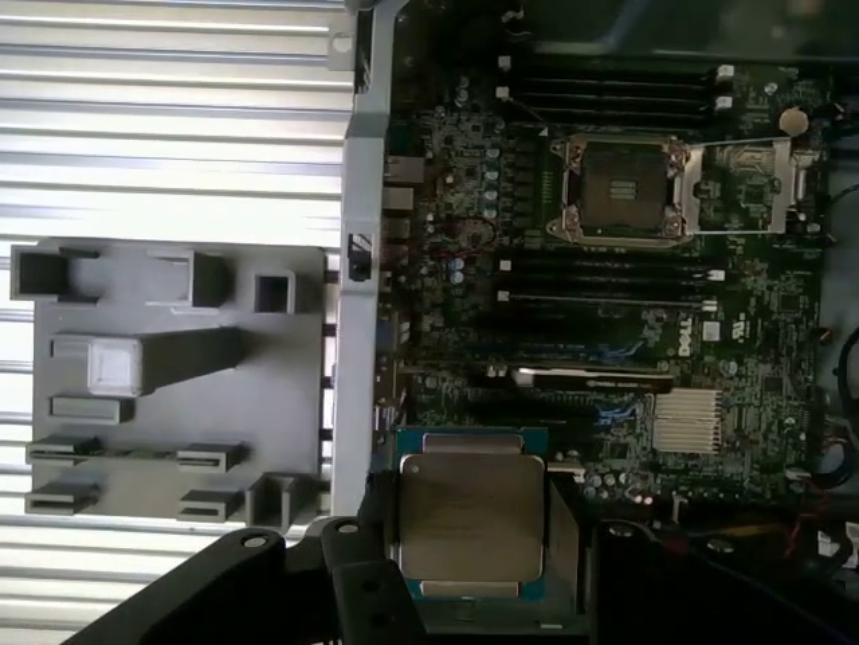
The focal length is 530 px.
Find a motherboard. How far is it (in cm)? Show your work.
Position in the image: (607, 231)
Endpoints: (597, 501), (614, 63)
Apparent size = √((614 − 597)² + (501 − 63)²) = 438 px
Physical size ≈ 30.6 cm
Depth = focal length × physical size / apparent size = 530 × 30.6 / 438 = 37.0 cm
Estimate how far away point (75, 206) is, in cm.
39.8
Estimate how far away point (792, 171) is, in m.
0.33
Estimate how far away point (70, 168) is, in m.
0.40
